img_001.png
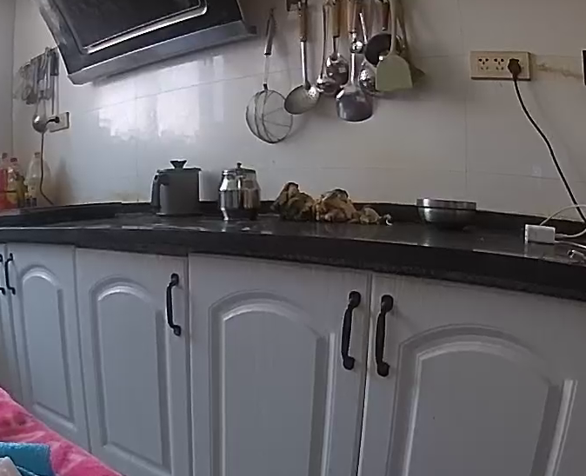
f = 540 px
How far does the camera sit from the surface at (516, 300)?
695 millimetres
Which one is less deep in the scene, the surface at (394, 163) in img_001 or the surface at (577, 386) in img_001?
the surface at (577, 386) in img_001
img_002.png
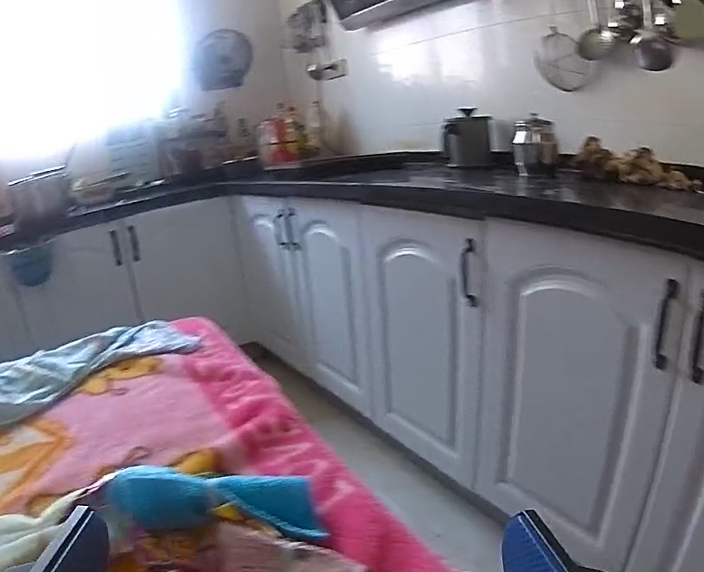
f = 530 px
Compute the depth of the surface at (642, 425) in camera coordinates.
685 millimetres
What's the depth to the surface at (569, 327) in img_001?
654 millimetres
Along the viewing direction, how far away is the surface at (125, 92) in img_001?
1932 millimetres
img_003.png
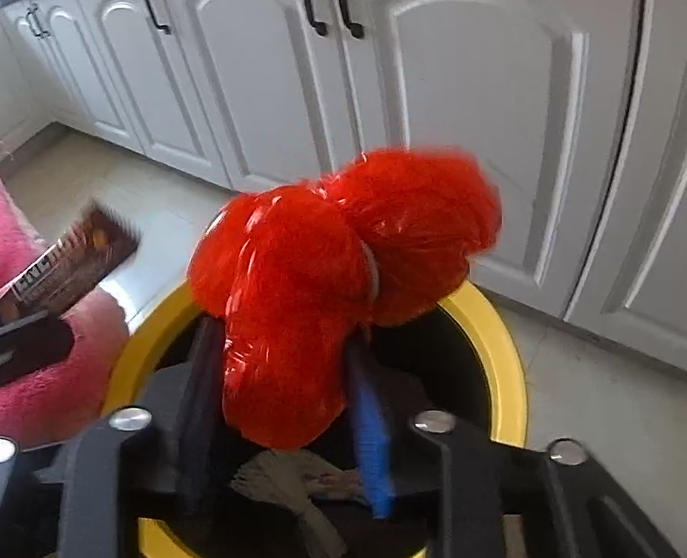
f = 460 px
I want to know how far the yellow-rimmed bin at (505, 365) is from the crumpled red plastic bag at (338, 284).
188 millimetres
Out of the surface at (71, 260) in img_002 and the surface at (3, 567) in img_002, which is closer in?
the surface at (3, 567) in img_002
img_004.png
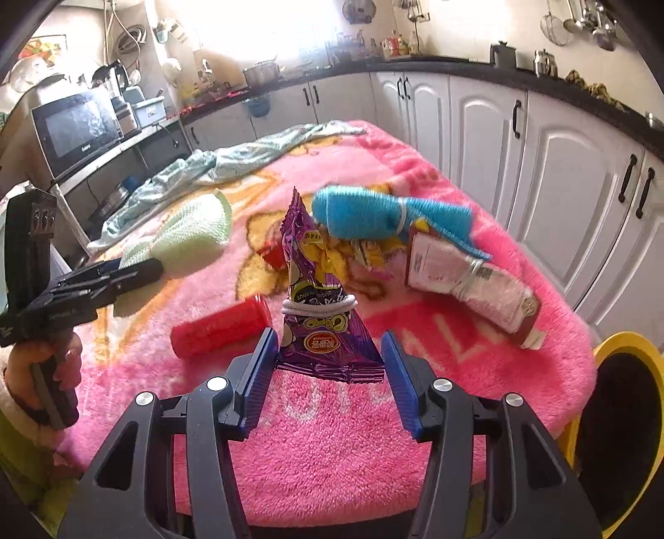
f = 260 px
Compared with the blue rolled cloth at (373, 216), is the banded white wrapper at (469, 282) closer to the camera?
yes
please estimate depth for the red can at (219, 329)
189 millimetres
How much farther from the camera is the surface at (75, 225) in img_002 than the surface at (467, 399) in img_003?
1317 millimetres
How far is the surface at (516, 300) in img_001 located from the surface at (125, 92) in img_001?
1679 millimetres
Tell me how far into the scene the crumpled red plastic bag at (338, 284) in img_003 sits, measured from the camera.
116 millimetres
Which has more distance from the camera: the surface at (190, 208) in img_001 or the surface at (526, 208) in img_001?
the surface at (190, 208) in img_001
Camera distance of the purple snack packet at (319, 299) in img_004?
103 millimetres
